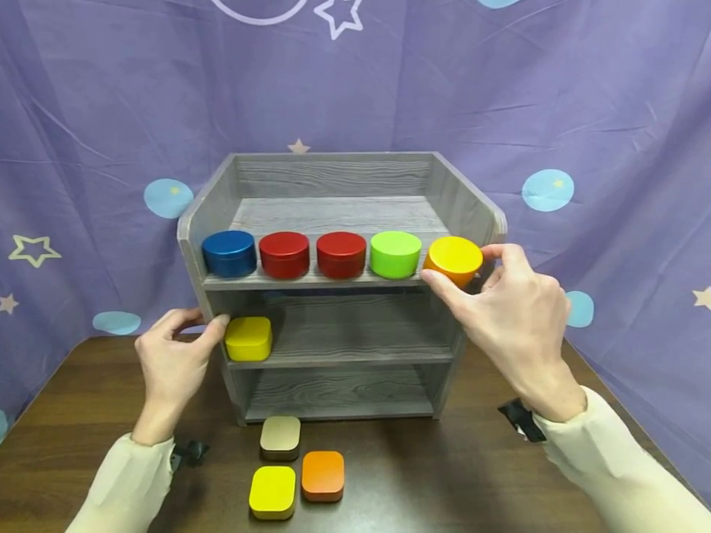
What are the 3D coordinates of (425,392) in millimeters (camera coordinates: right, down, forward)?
(118, 236, 602)

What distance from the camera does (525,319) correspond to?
0.304 metres

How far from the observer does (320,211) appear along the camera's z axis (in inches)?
20.82

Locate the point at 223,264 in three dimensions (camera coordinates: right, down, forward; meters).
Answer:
(-0.137, -0.003, 0.361)

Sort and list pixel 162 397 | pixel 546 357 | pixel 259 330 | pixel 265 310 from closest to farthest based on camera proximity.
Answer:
pixel 546 357
pixel 162 397
pixel 259 330
pixel 265 310

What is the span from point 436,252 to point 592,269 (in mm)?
449

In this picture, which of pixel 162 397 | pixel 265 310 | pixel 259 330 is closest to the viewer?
pixel 162 397

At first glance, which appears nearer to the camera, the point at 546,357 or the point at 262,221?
the point at 546,357

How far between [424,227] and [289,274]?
0.710 ft

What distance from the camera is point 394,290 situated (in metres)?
0.597

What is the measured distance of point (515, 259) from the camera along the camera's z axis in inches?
12.76

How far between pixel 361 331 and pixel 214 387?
293 millimetres

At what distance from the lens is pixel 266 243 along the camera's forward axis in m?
0.367

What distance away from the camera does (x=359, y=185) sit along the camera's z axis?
1.892 feet

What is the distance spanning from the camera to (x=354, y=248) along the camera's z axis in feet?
1.225

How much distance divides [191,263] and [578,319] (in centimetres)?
72.0

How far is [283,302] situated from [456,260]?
0.308 meters

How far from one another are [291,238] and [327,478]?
35.2 centimetres

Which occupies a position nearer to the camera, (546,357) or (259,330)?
(546,357)

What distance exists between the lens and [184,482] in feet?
1.557

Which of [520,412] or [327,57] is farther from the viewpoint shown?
[327,57]

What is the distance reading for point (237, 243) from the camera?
1.211 ft

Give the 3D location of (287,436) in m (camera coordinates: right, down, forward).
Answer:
(-0.095, 0.265, 0.489)
